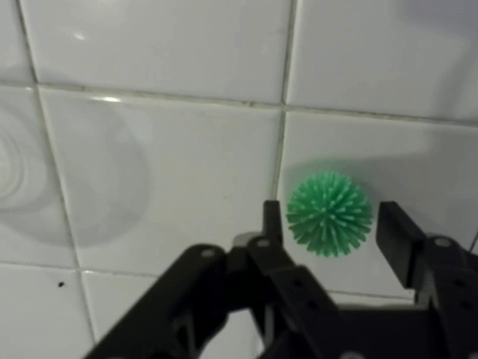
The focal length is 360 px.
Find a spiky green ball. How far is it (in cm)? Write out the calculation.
Location: (329, 215)
Edge pixels: (295, 190), (365, 240)
Apparent span = sqrt((365 - 295)^2 + (240 - 190)^2) = 86 px
Physical span ≈ 4.0 cm
Depth = focal length * physical span / apparent span = 360 * 4.0 / 86 = 16.7 cm
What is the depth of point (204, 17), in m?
0.148
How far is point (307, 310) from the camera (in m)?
0.085
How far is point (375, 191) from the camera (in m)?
0.186
